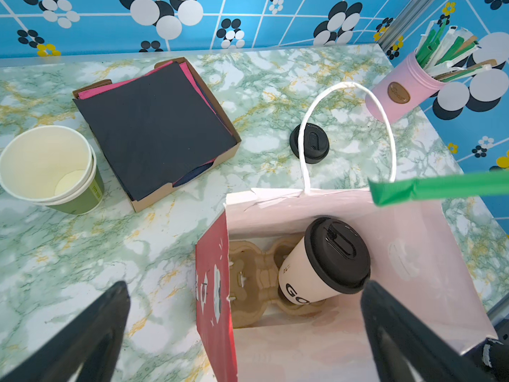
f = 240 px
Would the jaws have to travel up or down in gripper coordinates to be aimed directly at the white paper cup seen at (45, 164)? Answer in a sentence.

In the gripper frame, pointing straight at the white paper cup seen at (45, 164) requires the gripper to move down.

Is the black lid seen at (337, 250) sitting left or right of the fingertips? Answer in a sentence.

The black lid seen at (337, 250) is positioned to the gripper's right.

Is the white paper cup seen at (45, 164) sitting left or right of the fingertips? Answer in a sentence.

The white paper cup seen at (45, 164) is positioned to the gripper's left.

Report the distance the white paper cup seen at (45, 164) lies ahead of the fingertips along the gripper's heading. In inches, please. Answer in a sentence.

In the gripper's forward direction, the gap from the tips to the white paper cup seen at (45, 164) measures 8.3 in.

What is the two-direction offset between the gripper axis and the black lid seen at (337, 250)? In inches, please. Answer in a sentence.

The sideways and vertical offset from the gripper's axis to the black lid seen at (337, 250) is 4.3 in right and 4.7 in down.

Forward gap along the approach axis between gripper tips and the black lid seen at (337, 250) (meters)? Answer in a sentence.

For the fingertips to be even with the black lid seen at (337, 250), the arm must advance 0.133 m.

